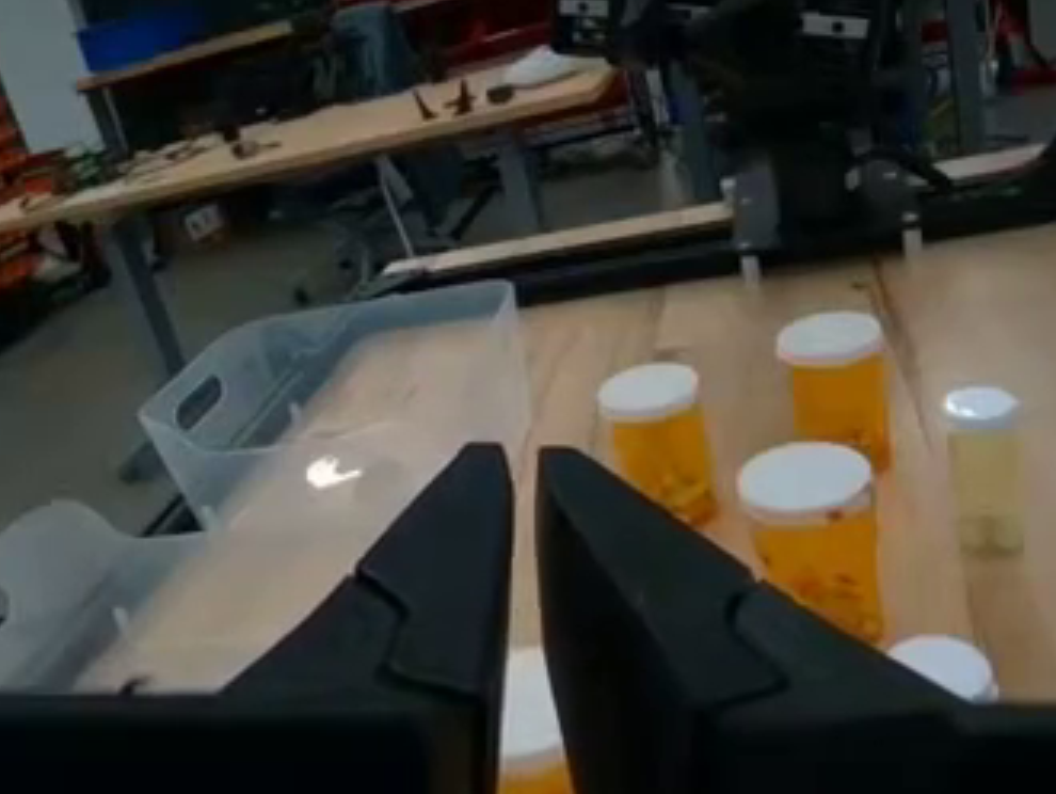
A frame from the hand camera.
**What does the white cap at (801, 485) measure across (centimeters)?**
4.5 cm

